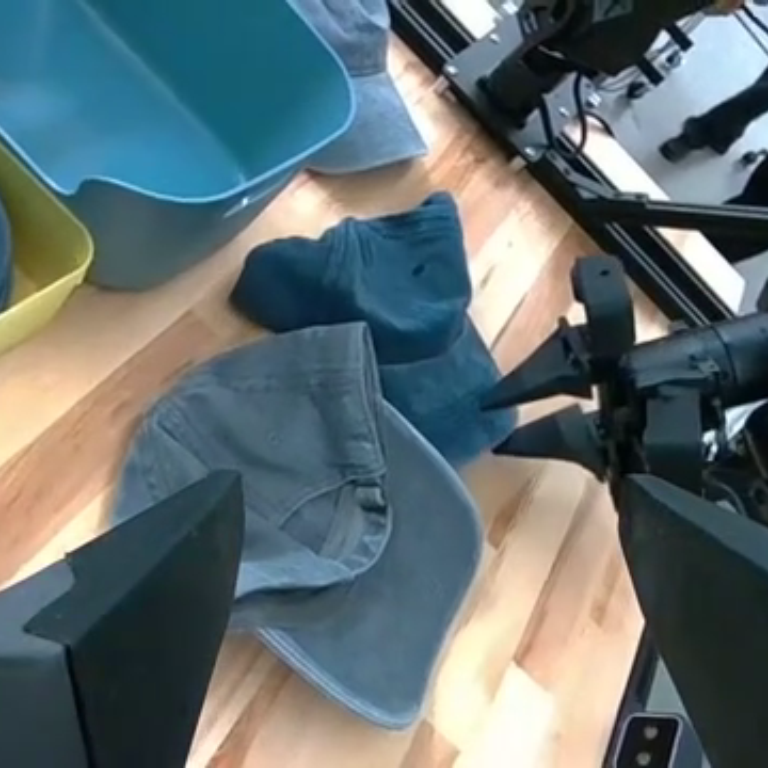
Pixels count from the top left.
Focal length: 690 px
my fingertips and the grey-blue hat near (304,502), less than 10 cm apart? True or false? Answer: false
So if I just push forward from here, do I pass within 2 cm of the dark blue hat near (378,299)? True or false? Answer: false
How far is the dark blue hat near (378,299) from where the picture was taken in centimetres? Round it. Reply in plain English. Answer: The dark blue hat near (378,299) sits about 45 cm away.
